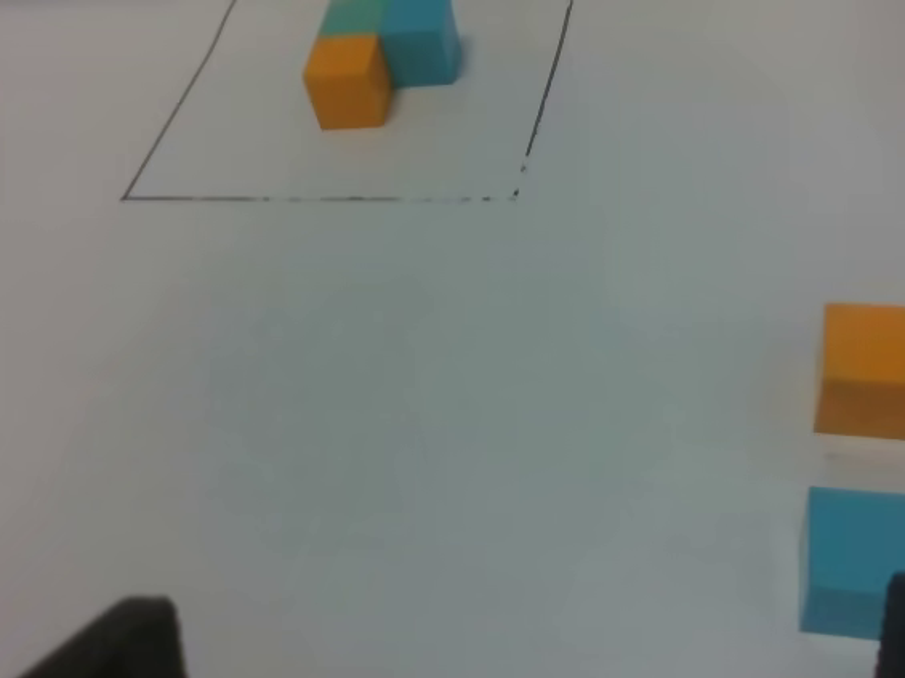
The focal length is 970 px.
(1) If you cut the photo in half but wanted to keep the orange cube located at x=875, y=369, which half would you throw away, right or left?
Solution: left
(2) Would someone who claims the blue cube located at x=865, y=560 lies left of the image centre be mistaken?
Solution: yes
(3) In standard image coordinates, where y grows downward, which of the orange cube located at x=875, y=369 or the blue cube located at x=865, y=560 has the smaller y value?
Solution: the orange cube
